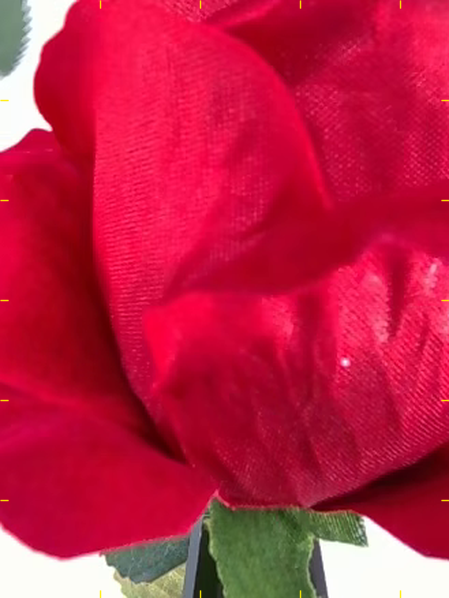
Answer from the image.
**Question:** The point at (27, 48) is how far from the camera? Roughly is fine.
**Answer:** 19 cm

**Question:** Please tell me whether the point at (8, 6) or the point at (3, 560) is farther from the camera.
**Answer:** The point at (3, 560)

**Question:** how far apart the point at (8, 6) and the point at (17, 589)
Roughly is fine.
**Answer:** 25 cm

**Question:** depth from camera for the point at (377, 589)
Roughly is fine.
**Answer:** 28 cm

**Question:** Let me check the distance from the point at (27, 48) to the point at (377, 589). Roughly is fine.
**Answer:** 30 cm

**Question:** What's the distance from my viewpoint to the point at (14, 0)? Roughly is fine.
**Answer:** 19 cm

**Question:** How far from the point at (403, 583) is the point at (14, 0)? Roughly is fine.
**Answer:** 32 cm

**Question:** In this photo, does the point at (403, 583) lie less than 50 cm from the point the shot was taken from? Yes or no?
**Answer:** Yes

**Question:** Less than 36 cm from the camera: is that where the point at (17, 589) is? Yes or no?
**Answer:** Yes

